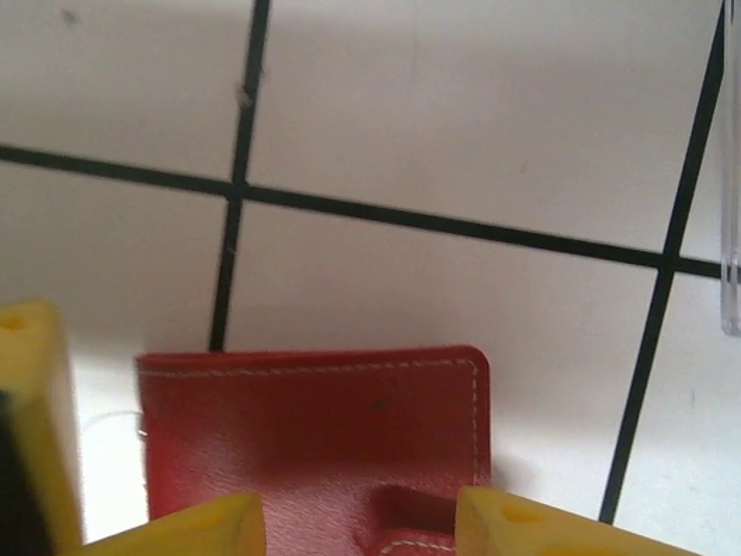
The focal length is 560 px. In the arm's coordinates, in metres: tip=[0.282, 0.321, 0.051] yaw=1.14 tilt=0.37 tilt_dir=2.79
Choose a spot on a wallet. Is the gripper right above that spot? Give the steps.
Wallet: pixel (357, 444)
Where the gripper would land: (361, 465)
Error right in the picture ≈ -0.001 m
Error up in the picture ≈ 0.005 m
Picture right, in the arm's axes = (cos(yaw), sin(yaw)) = (cos(1.14), sin(1.14)) = (0.418, 0.909)
Picture up, in the arm's axes = (-sin(yaw), cos(yaw)) = (-0.909, 0.418)
Move = error right × picture right + error up × picture up = -0.001 × (0.418, 0.909) + 0.005 × (-0.909, 0.418) = (-0.005, 0.001) m
New position = tip + move = (0.282, 0.321) + (-0.005, 0.001) = (0.277, 0.322) m
Length of the move = √((-0.005)² + 0.001²) = 0.005 m
Lined up (within 0.02 m)? 0.005 < 0.02, so yes
